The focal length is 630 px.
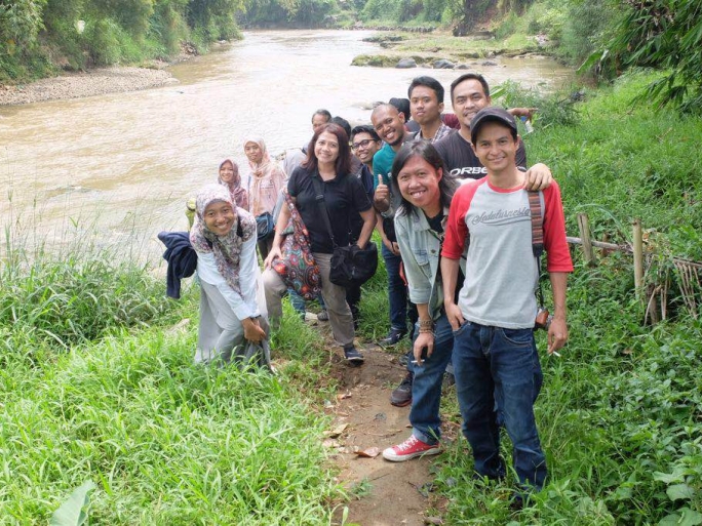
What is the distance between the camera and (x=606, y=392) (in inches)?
124

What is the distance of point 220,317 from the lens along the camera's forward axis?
12.5 feet

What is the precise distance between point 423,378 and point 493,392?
1.67ft

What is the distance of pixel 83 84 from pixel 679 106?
66.6 ft

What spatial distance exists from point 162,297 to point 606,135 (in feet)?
17.5

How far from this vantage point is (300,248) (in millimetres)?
4317

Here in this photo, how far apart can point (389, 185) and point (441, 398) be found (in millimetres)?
1392

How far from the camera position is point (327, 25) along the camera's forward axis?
66.1m

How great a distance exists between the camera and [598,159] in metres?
6.25

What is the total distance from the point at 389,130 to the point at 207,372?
197 cm

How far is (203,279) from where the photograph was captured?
3.73 meters

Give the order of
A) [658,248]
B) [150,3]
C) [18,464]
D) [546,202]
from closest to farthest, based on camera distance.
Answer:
[546,202], [18,464], [658,248], [150,3]

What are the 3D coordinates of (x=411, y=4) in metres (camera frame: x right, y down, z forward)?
(5.50, -23.66, 57.72)

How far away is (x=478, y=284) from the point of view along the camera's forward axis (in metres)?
2.51

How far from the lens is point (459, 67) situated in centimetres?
2653

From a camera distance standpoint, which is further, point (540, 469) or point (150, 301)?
point (150, 301)

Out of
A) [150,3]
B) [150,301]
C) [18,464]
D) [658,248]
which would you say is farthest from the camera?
[150,3]

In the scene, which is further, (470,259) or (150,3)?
(150,3)

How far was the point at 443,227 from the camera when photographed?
9.62ft

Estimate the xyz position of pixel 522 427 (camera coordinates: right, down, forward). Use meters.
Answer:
(0.68, 0.65, 2.50)

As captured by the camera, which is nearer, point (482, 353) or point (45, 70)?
point (482, 353)

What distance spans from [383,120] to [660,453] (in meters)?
2.65

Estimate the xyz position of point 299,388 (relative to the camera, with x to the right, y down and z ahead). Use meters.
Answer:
(-0.33, 0.80, 4.02)
